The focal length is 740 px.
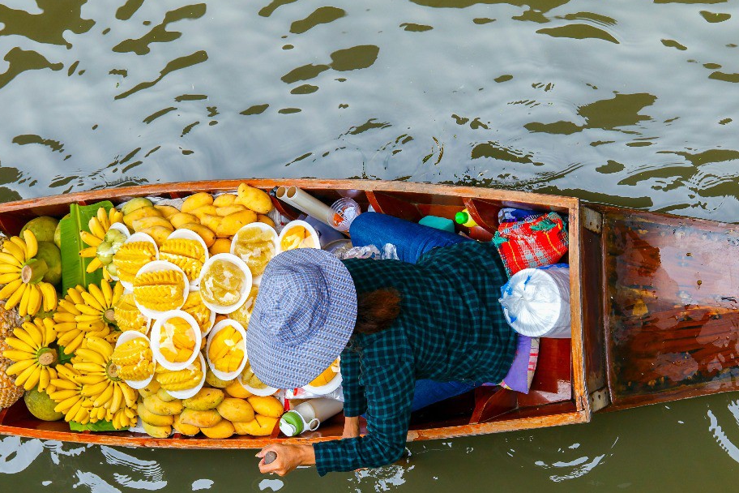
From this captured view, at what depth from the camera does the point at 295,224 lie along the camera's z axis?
3760 millimetres

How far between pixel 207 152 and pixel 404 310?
2.47 metres

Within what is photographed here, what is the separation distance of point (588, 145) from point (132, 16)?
3.13m

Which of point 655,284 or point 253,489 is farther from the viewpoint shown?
point 253,489

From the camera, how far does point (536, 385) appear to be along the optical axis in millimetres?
3876

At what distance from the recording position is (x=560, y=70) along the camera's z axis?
4.71m

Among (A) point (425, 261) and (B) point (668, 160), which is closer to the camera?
(A) point (425, 261)

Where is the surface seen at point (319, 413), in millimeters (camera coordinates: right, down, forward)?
(-261, 873, 3815)

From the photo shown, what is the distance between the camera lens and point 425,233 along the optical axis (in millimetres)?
3713

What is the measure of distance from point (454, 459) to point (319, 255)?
2.15m

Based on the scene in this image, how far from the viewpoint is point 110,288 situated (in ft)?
13.3

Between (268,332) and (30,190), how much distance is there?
312cm

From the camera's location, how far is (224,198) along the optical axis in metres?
4.02

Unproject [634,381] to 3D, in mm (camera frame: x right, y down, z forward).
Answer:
(1306, 678, 3803)

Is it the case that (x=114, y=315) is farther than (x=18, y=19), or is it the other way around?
(x=18, y=19)

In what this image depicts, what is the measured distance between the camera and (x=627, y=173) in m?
4.53

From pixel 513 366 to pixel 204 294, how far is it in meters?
1.55

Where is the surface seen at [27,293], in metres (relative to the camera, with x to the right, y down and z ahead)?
(-1.87, 0.25, 3.91)

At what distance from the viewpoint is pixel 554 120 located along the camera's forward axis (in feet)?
15.3

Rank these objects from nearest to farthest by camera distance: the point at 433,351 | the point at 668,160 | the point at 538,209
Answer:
1. the point at 433,351
2. the point at 538,209
3. the point at 668,160

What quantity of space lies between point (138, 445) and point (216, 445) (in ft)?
1.53

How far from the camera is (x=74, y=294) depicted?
3987 mm

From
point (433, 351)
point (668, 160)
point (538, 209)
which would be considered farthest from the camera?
point (668, 160)
